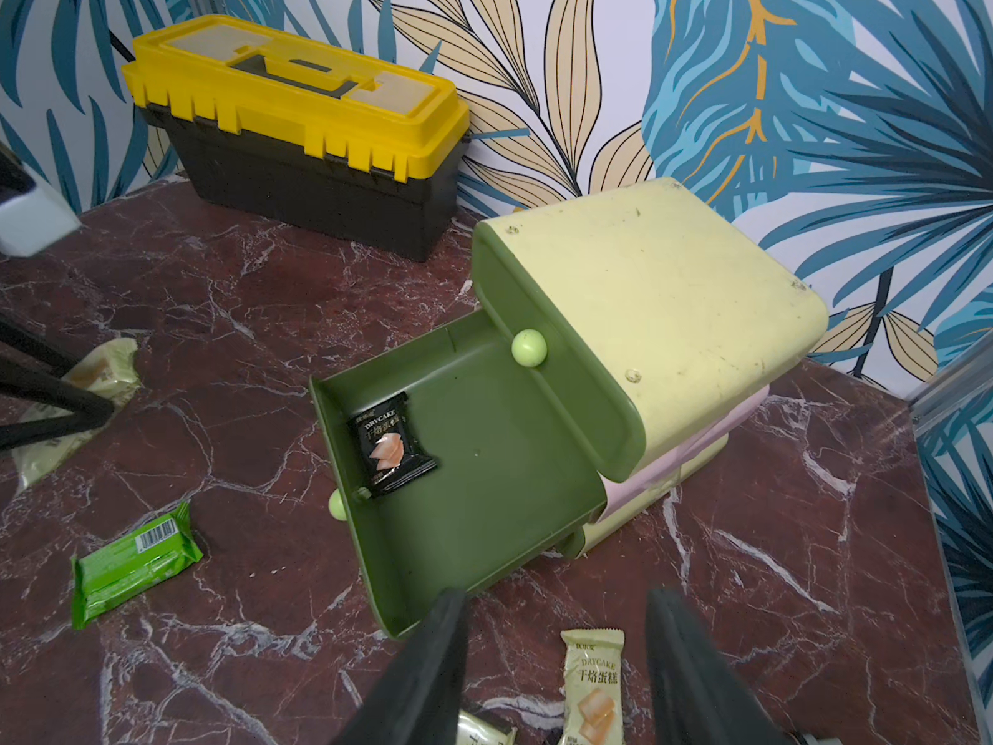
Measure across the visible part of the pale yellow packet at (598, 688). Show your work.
Real size ≈ 4.5 cm
Opposite edges: (564, 688), (621, 688)
Size in pixels = 621 − 564 = 57 px
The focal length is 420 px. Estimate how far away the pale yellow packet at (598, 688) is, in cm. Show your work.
Distance = focal length × real size ÷ size in pixels = 420 × 4.5 ÷ 57 = 33.2 cm
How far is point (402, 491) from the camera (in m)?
0.34
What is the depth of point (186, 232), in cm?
55.2
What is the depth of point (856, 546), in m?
0.46
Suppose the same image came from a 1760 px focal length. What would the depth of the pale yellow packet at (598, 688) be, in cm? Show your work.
Distance = focal length × real size ÷ size in pixels = 1760 × 4.5 ÷ 57 = 138.9 cm
